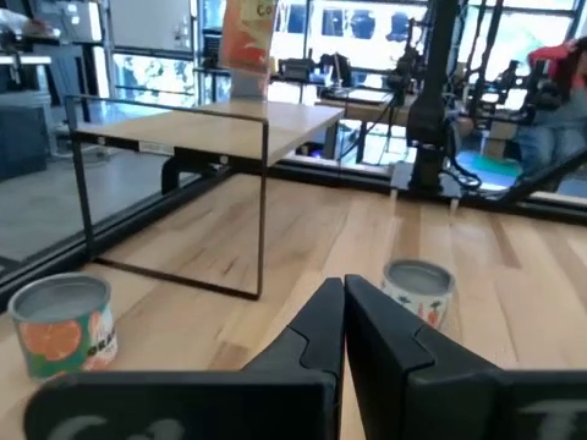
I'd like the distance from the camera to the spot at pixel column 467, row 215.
Around 68.3 cm

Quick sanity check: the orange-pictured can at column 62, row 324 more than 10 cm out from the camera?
Yes

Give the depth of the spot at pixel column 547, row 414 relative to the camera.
Around 3.5 cm

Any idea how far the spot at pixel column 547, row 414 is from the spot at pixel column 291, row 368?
Around 3.4 cm

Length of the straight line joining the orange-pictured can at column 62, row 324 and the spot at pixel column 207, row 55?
Around 404.8 cm

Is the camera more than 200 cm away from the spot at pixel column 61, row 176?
Yes

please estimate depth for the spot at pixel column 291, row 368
Around 5.9 cm

